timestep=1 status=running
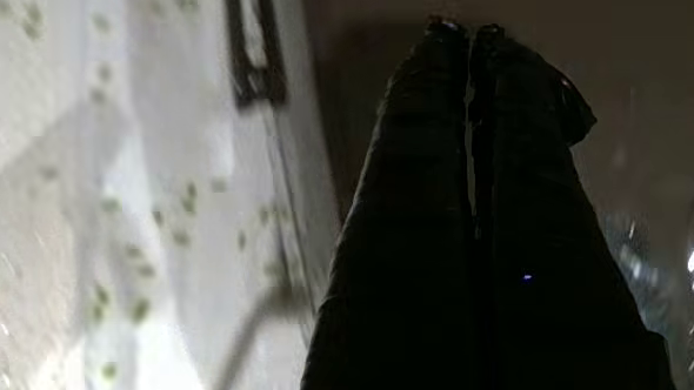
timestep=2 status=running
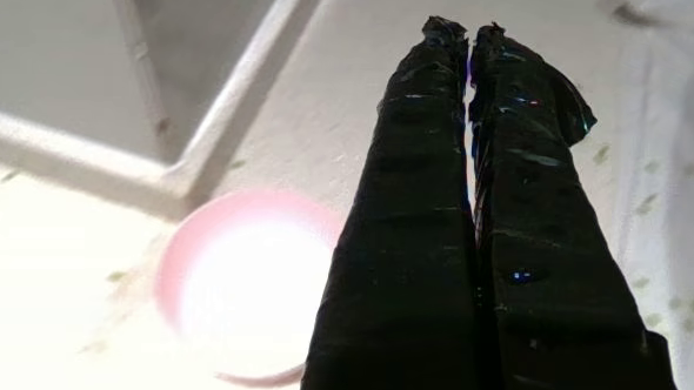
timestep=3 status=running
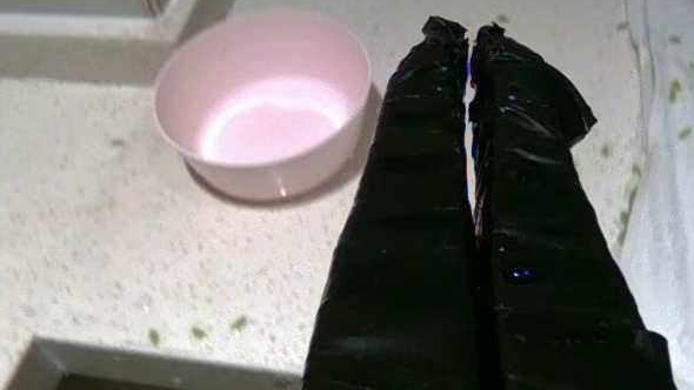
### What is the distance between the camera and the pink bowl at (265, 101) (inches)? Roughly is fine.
18

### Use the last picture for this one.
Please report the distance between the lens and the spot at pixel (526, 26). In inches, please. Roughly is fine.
19

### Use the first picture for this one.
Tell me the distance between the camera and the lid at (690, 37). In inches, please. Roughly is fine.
9

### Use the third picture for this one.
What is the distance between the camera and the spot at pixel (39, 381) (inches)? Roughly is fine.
16

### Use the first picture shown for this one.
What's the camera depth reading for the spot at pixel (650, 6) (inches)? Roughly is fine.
9

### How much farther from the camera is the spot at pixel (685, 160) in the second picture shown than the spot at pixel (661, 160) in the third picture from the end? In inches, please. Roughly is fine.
13

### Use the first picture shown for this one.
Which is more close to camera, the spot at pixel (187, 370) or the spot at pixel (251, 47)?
spot at pixel (251, 47)

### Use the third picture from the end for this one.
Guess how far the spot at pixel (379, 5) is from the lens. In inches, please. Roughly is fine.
9

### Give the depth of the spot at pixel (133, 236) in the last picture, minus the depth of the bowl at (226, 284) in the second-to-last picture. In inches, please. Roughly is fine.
-3

